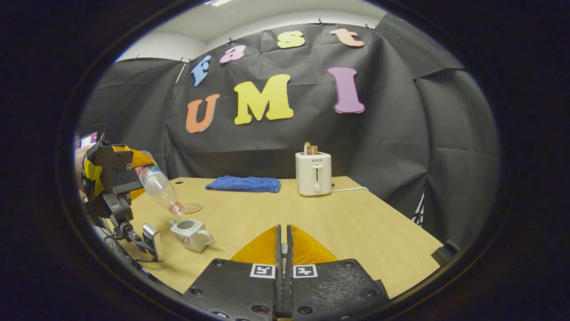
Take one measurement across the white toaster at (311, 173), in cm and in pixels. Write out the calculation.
Real size: about 12.9 cm
Endpoints: (295, 174), (330, 173)
Size in the image = sqrt((330 - 295)^2 + (174 - 173)^2) = 35 px
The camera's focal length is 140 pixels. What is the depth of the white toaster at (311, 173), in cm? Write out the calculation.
Distance = focal length * real size / size in the image = 140 * 12.9 / 35 = 51.6 cm
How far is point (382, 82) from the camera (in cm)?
50.7
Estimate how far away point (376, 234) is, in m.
0.225
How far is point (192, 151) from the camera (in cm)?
84.0
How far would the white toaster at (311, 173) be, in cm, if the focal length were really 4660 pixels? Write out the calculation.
Distance = focal length * real size / size in the image = 4660 * 12.9 / 35 = 1717.5 cm
